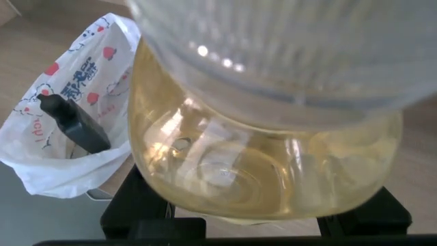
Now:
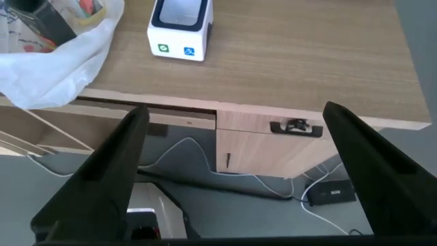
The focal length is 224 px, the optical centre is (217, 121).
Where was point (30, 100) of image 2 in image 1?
[36, 192]
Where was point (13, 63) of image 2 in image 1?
[25, 172]
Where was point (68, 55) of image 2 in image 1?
[78, 165]
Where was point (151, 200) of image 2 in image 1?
out of view
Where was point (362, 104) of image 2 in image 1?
out of view
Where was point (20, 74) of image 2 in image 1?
[30, 178]
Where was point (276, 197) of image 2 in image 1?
out of view
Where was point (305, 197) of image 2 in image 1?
out of view
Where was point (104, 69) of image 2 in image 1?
[111, 176]
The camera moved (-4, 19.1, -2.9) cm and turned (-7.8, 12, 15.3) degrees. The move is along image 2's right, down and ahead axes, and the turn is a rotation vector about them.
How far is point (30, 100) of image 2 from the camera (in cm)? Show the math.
In image 1: (36, 192)
Lens distortion: small
Without the rotation = (36, 192) rotated by (7.8, -12, -15.3) degrees = (-17, 229)
Disparity in y = 229 - 100 = 129 px
Pixels from centre = 229 - 121 = 108 px
Depth = (focal length * move down - pixels from centre * move ahead) / disparity = (224 * 19.1 - 108 * (-2.9)) / 129 = (4278.4 - (-313.2)) / 129 = 4591.6 / 129 = 35.6 cm
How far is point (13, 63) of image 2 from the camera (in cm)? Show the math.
In image 1: (25, 172)
Lens distortion: small
Without the rotation = (25, 172) rotated by (7.8, -12, -15.3) degrees = (-41, 213)
Disparity in y = 213 - 63 = 150 px
Pixels from centre = 213 - 121 = 92 px
Depth = (focal length * move down - pixels from centre * move ahead) / disparity = (224 * 19.1 - 92 * (-2.9)) / 150 = (4278.4 - (-266.8)) / 150 = 4545.2 / 150 = 30.3 cm
